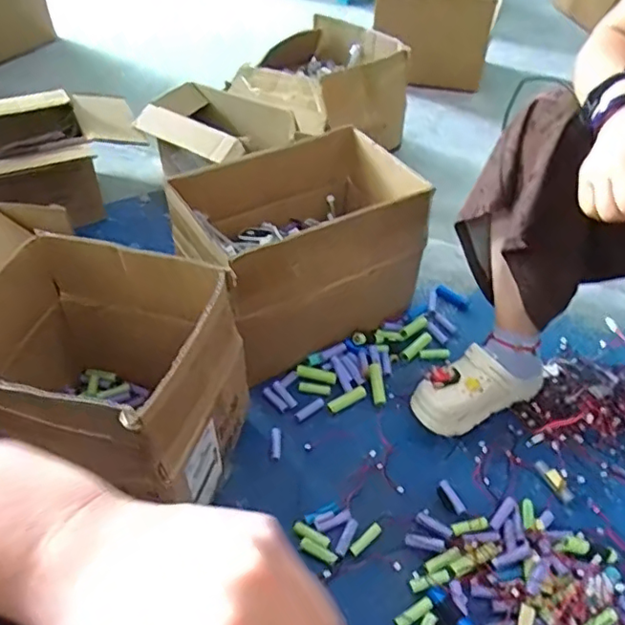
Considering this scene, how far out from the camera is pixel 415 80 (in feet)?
5.75

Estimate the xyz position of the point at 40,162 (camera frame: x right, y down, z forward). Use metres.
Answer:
(-0.472, -0.259, 1.015)

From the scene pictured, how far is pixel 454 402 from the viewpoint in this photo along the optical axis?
33.70 inches

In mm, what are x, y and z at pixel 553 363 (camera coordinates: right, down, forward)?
(407, 86, 988)

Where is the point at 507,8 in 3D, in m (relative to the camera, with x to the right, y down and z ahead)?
(0.673, -1.048, 2.014)

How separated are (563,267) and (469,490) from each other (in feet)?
1.10

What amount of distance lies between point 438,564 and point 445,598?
0.04 metres

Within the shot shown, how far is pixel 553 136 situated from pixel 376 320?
0.42 metres

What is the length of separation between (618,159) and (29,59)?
77.04 inches

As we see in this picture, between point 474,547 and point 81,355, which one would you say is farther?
point 81,355

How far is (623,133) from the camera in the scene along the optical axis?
20.23 inches

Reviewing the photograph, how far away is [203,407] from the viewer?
657mm

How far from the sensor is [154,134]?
1.23m

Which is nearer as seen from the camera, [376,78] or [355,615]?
[355,615]

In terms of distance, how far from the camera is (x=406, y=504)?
0.80m

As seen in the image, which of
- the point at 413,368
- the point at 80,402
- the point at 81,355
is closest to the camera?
the point at 80,402

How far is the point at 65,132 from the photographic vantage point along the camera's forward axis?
1.13m

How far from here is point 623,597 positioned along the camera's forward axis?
0.70 meters

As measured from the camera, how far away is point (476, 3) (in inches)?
62.11

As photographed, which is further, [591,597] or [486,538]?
[486,538]

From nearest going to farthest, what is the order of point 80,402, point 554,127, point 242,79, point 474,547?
point 80,402 < point 554,127 < point 474,547 < point 242,79

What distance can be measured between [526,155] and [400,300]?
362mm

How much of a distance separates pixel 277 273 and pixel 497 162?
0.32 meters
